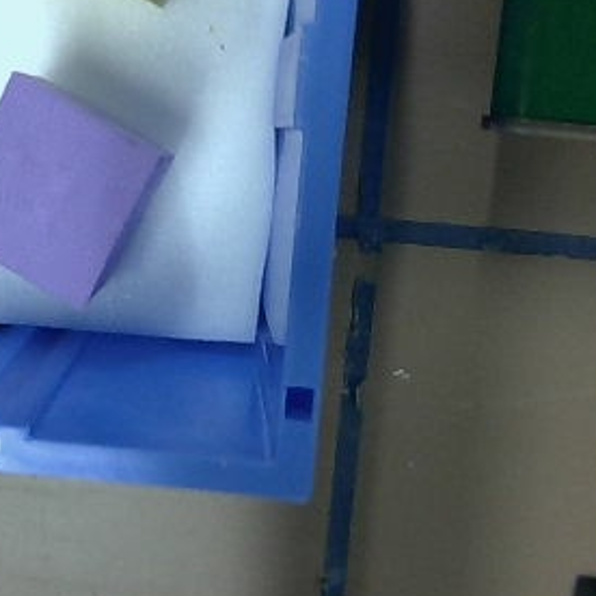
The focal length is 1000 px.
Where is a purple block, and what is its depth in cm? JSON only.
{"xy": [57, 182], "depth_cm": 34.2}
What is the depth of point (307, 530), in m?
0.443
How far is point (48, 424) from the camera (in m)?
0.318
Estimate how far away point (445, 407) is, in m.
0.432
